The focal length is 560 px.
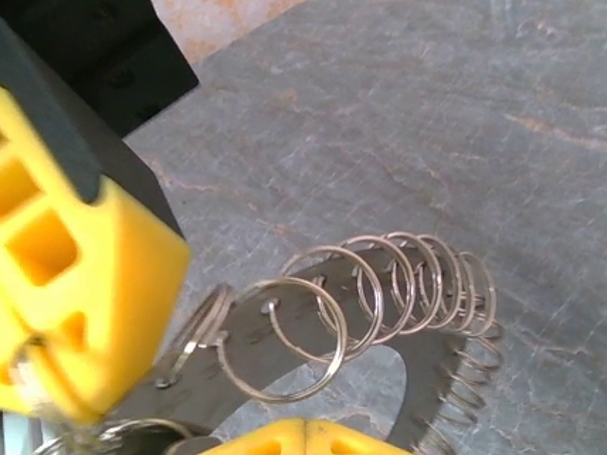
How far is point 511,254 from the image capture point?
353 mm

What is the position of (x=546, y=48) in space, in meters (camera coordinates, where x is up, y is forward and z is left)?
(0.154, 0.474, -0.209)

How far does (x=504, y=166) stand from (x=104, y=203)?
0.362 meters

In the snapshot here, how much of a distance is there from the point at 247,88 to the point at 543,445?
45.4 cm

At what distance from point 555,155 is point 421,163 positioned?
96mm

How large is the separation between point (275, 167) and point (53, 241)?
0.400 metres

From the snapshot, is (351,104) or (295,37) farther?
(295,37)

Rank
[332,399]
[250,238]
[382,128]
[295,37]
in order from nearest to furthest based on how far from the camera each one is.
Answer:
1. [332,399]
2. [250,238]
3. [382,128]
4. [295,37]

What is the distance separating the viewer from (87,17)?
0.428 ft

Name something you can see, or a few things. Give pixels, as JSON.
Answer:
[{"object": "keyring", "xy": [396, 288]}]

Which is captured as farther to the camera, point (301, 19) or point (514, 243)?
point (301, 19)

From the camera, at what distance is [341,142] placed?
485 mm

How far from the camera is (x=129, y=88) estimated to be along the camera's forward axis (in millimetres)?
147

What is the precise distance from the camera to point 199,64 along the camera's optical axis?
2.210 feet

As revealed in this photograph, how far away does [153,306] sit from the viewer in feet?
0.342

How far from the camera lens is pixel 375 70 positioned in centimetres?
54.1

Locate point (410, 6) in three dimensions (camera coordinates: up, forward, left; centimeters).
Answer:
(23.8, 59.8, -11.5)

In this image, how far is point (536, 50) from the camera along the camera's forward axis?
47.7 cm
